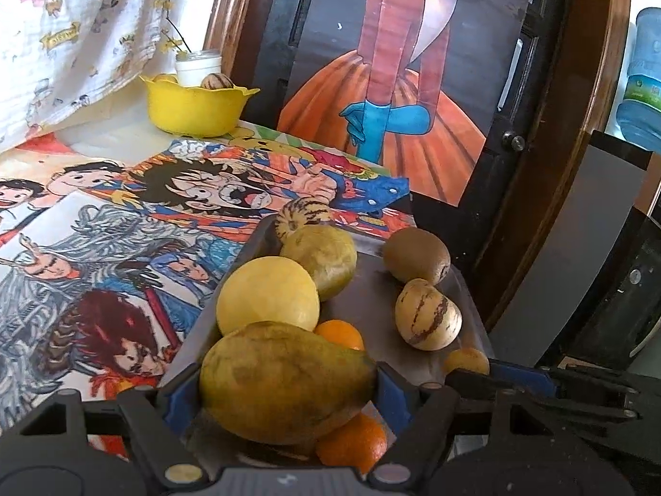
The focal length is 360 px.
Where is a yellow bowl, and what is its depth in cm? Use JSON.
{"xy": [195, 113], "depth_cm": 52.2}
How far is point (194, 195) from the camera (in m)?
0.374
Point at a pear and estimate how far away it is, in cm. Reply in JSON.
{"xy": [275, 383], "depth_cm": 11.5}
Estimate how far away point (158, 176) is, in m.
0.394
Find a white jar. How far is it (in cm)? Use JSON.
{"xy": [193, 67], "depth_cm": 49.6}
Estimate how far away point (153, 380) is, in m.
0.161
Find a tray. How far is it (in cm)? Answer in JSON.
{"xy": [365, 303], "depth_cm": 27.5}
